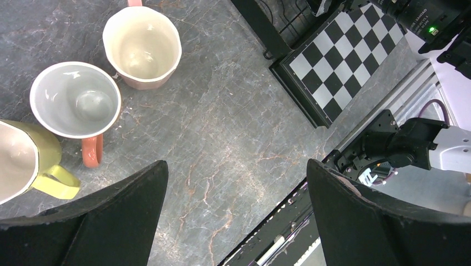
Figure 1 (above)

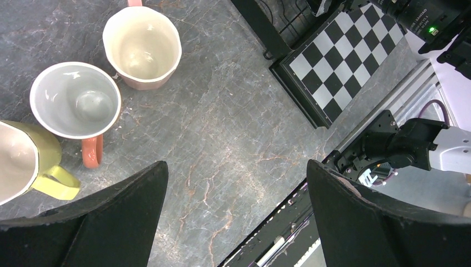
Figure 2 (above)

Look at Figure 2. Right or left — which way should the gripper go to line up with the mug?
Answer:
left
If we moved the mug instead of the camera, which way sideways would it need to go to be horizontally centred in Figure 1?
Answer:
right
